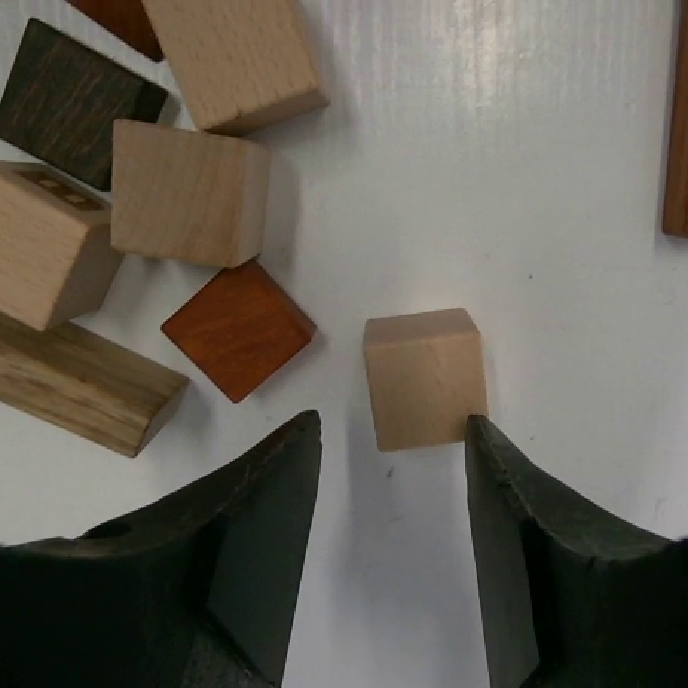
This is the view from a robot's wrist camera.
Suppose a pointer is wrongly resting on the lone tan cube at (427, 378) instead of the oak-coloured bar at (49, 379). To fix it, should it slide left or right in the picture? left
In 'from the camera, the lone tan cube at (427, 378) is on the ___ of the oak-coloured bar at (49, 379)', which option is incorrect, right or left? left
